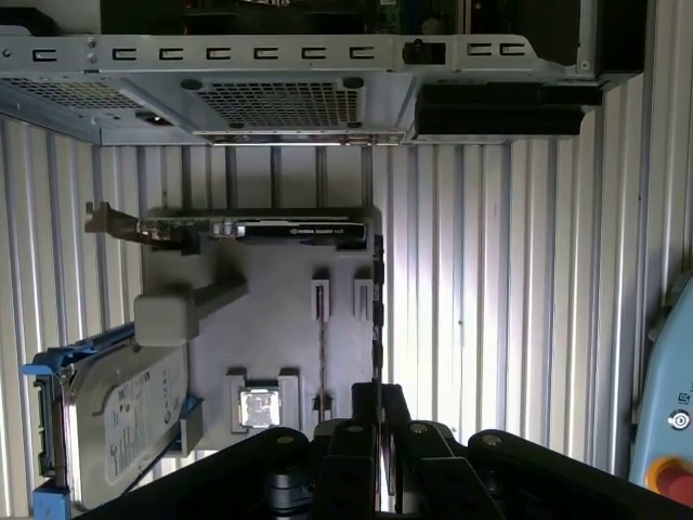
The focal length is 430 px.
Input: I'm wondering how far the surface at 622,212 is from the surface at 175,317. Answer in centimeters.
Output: 36.7 centimeters
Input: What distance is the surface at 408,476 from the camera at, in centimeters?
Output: 10.1 centimeters
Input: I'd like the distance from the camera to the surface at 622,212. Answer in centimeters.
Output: 36.9 centimeters
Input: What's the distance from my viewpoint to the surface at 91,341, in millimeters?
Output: 256 millimeters
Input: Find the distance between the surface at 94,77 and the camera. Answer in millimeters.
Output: 203 millimeters
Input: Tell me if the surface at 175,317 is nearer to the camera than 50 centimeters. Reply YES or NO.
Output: YES
